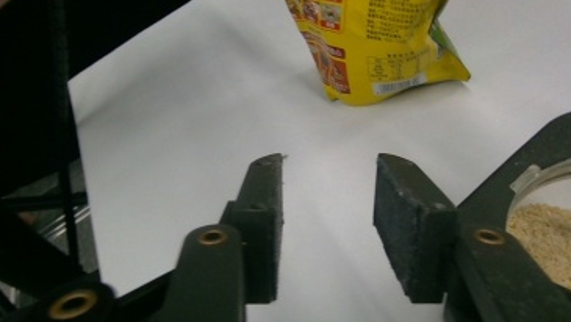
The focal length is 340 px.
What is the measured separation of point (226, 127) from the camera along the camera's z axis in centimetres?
27.4

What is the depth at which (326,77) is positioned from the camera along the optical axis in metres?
0.230

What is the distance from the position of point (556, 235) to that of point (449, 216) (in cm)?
10.1

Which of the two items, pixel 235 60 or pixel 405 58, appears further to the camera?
pixel 235 60

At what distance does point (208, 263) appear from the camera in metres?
0.062

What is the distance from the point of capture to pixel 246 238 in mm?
73

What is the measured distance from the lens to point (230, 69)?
313 millimetres

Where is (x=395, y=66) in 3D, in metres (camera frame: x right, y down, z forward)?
(0.062, -0.054, 0.190)

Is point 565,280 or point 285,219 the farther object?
point 285,219

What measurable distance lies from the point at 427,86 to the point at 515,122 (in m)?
0.058

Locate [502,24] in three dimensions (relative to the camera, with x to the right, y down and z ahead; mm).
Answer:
(152, -96, 229)

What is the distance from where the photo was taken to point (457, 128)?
19.9 cm

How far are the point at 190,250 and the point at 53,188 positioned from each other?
1.642 meters

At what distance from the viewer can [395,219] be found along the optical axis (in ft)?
0.277

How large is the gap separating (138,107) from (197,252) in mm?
305

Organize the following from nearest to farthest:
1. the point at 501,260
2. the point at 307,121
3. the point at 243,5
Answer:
the point at 501,260 < the point at 307,121 < the point at 243,5

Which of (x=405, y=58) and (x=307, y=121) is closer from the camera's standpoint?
(x=405, y=58)

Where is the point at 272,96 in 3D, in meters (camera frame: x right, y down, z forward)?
(-0.010, -0.052, 0.274)

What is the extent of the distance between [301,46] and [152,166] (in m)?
0.161

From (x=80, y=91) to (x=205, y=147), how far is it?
21.8 centimetres

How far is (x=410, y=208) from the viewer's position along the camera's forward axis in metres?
0.074

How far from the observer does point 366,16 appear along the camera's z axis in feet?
0.576

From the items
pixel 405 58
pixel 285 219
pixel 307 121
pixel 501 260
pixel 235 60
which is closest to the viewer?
pixel 501 260
